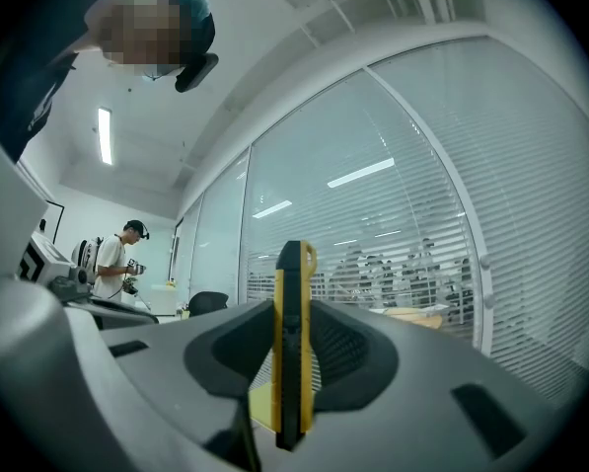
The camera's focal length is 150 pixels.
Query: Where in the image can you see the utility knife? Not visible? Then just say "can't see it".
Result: (293, 273)
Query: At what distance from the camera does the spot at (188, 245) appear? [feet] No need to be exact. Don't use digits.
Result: six feet
